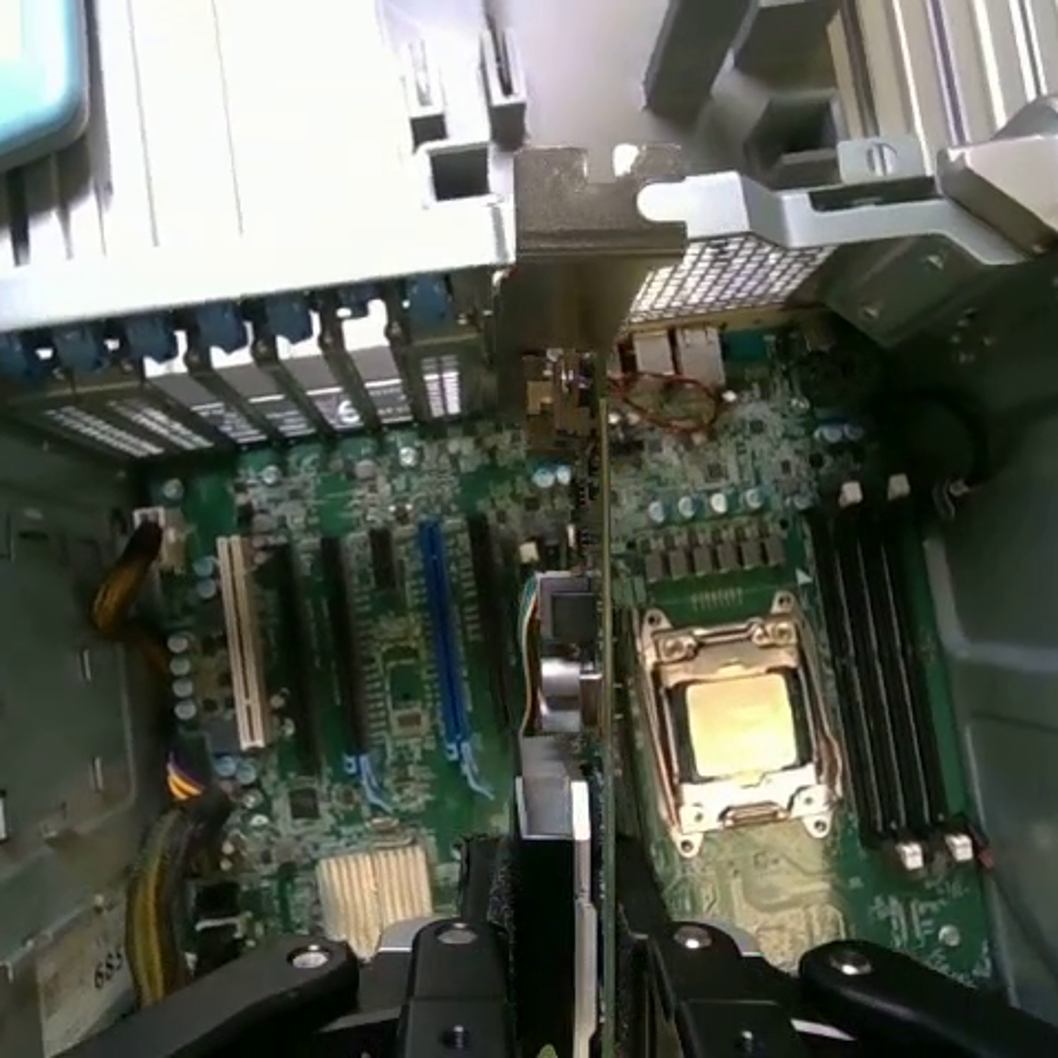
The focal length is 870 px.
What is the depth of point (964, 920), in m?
0.356
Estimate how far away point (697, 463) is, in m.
0.371
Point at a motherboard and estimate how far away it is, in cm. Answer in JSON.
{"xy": [351, 571], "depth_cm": 36.3}
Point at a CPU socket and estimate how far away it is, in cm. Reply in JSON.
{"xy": [739, 737], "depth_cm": 35.5}
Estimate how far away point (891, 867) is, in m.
0.357
